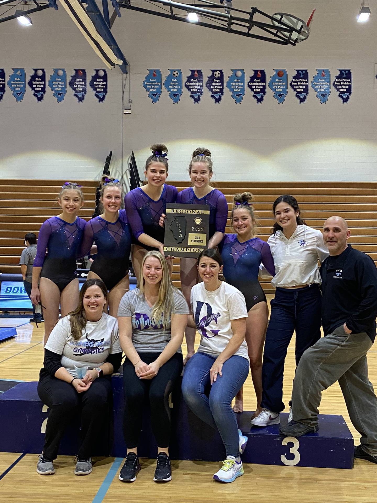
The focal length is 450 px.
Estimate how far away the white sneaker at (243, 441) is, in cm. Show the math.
Edge pixels: (240, 430), (240, 454)
Actual span across the view ~ 14.0 cm
Span in the image = 454 - 430 = 24 px
Distance from the camera = focal length * actual span / span in the image = 450 * 14.0 / 24 = 262.5 cm
